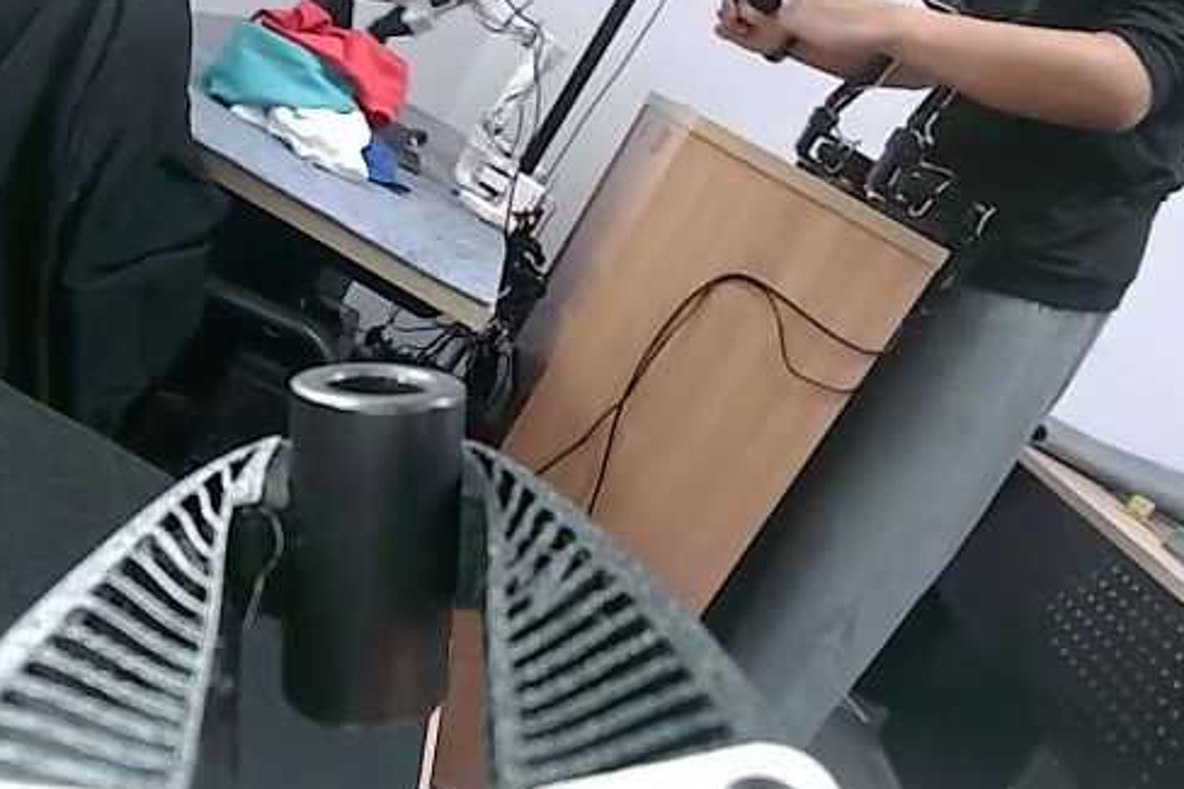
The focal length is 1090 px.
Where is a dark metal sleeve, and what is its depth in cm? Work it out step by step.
Location: (377, 430)
Opposite edges: (291, 543), (456, 547)
Size in the image = sqrt((456 - 291)**2 + (547 - 543)**2) = 165 px
Real size ~ 1.9 cm
Depth = focal length * real size / size in the image = 1090 * 1.9 / 165 = 12.6 cm
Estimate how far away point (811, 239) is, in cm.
103.7
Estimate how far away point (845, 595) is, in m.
1.155
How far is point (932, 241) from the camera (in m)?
1.094
